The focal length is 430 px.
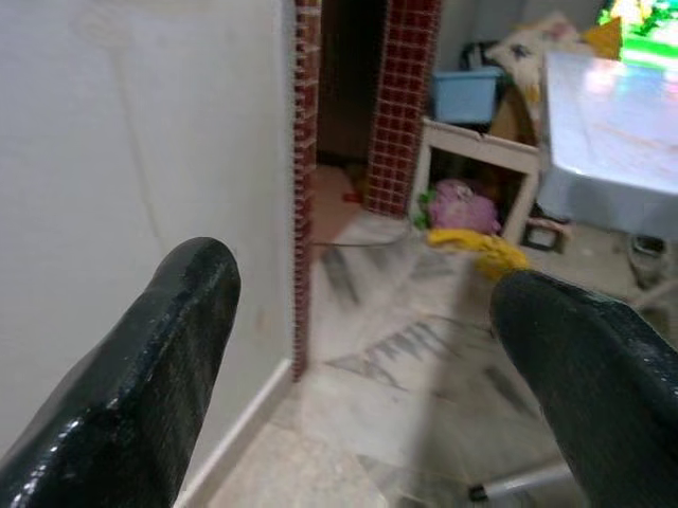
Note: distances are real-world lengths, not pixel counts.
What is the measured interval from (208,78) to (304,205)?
1.045 ft

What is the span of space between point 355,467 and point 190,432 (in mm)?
885

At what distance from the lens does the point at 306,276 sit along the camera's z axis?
0.89m

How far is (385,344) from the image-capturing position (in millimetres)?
1135

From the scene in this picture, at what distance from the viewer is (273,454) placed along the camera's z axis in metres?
0.87

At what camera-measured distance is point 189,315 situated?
0.07 m

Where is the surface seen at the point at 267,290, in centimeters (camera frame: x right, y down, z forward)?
(-13.8, 7.1, 79.9)

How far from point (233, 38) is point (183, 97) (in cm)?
11.6

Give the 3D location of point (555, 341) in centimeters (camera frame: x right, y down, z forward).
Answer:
(4.0, 1.7, 8.1)

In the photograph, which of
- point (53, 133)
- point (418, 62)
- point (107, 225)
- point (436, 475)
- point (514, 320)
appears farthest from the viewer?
point (418, 62)

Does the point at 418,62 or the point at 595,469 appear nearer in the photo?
the point at 595,469

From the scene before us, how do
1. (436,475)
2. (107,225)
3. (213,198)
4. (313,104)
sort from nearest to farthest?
1. (107,225)
2. (213,198)
3. (313,104)
4. (436,475)

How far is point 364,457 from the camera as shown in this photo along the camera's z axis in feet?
2.88

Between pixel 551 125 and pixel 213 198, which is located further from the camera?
pixel 213 198

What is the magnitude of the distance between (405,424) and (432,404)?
88 mm

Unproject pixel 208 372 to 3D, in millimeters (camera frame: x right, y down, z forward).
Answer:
(-26, 23, 83)

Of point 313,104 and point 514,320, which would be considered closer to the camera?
point 514,320

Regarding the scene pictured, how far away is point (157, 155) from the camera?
0.47 meters

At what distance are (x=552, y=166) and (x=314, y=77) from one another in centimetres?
44.8

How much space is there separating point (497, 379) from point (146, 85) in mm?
987

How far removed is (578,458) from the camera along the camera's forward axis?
74mm

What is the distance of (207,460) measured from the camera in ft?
2.47

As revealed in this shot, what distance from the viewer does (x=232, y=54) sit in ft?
1.78
